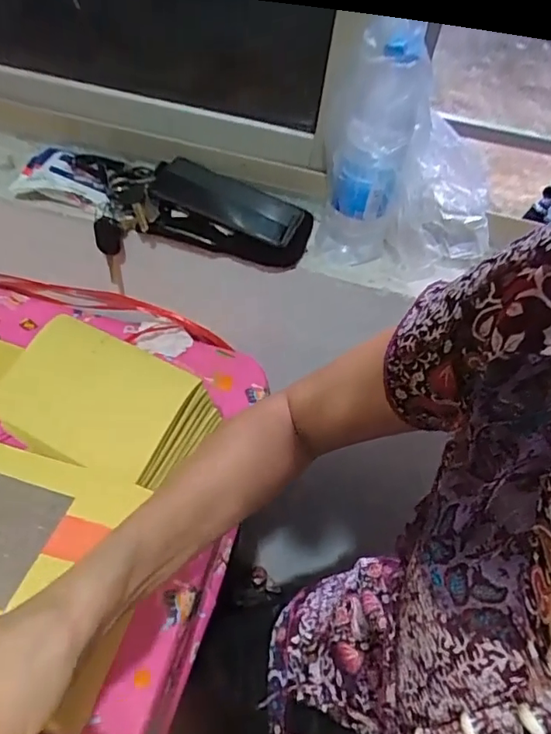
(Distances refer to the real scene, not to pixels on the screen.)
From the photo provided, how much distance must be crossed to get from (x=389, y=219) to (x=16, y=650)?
492 millimetres

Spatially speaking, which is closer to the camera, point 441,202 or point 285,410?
point 285,410

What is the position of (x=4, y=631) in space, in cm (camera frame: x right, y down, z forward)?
(-12.3, 11.9, 23.9)

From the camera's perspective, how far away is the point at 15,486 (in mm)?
414

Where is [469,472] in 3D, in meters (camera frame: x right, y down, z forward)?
(0.101, 0.055, 0.277)

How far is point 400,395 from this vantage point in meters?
0.333

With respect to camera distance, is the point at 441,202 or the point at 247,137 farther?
the point at 247,137

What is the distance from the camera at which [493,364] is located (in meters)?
0.267

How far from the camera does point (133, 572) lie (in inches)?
11.63

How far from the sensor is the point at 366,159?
49.8cm

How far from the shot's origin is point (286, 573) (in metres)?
1.063

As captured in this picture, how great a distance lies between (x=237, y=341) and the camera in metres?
0.678

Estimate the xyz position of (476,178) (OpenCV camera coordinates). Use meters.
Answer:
(0.206, -0.193, 0.544)

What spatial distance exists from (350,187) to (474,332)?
0.903 feet

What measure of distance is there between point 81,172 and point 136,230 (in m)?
0.107

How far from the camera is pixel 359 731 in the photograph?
408 millimetres

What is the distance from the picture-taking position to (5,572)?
0.366m

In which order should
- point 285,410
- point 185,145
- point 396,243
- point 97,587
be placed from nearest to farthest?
point 97,587, point 285,410, point 396,243, point 185,145

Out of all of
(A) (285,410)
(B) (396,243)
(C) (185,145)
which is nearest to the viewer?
(A) (285,410)

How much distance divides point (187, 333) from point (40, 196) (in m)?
0.232

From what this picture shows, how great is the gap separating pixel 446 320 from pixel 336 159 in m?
0.261

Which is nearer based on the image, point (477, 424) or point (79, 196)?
point (477, 424)

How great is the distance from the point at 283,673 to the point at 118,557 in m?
0.329
